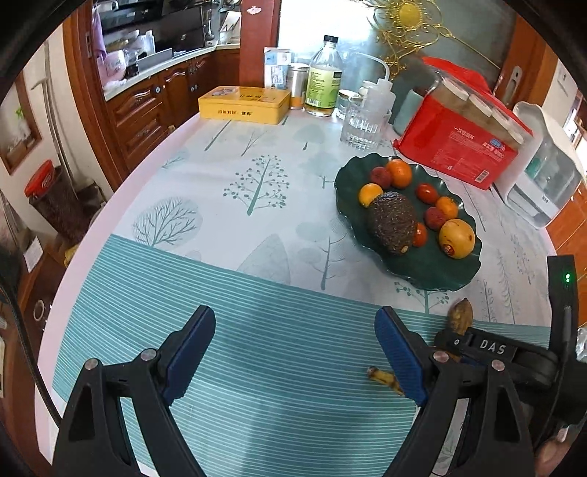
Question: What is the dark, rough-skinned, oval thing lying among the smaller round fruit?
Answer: It looks like an avocado.

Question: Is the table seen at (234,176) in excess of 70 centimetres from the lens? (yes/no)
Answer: no

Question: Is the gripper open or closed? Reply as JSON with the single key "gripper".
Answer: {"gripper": "open"}

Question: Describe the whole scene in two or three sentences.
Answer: A table with a pale, tree-patterned surface and a striped teal section fills most of the view, with black gripper fingers reaching in from the bottom. A dark dish of fruit sits toward the right, and a yellow box, bottles and other containers stand along the back. Wooden cabinets and a counter can be seen behind the table.

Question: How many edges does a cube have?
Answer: Twelve edges

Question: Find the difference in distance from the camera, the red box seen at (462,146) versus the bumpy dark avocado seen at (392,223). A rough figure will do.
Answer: How much farther the red box seen at (462,146) is than the bumpy dark avocado seen at (392,223) from the camera: 10 centimetres.

